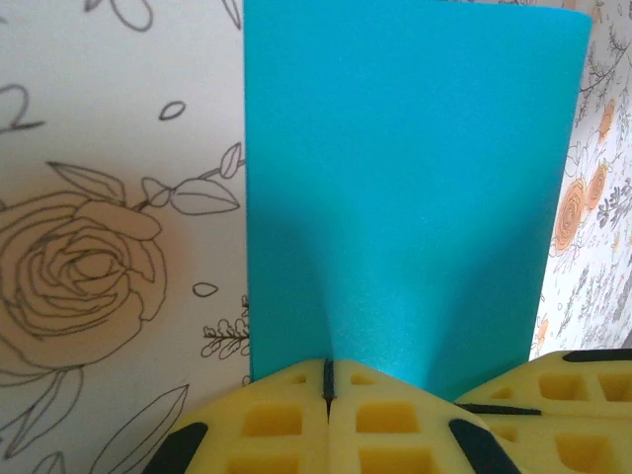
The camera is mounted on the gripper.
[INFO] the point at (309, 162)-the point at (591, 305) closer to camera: point at (309, 162)
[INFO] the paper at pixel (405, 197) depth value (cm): 8.7
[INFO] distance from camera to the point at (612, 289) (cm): 33.2
